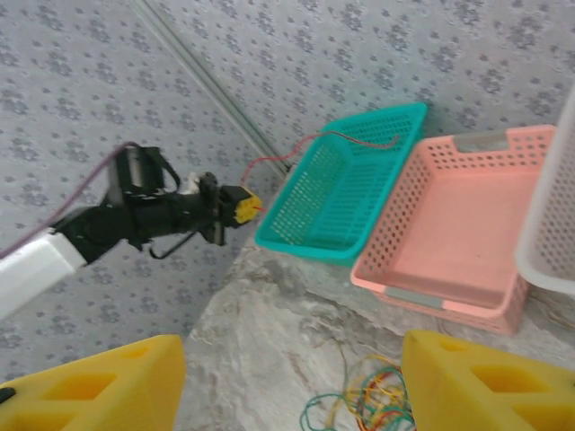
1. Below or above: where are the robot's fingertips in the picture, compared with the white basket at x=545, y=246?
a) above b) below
b)
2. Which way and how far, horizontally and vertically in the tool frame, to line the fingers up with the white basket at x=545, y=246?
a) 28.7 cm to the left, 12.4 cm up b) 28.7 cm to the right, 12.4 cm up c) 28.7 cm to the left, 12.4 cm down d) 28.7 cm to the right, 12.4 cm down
d)
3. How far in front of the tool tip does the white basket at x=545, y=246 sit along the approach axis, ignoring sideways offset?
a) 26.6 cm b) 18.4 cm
a)
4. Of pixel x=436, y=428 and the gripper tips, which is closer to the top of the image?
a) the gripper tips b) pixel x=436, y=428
a)
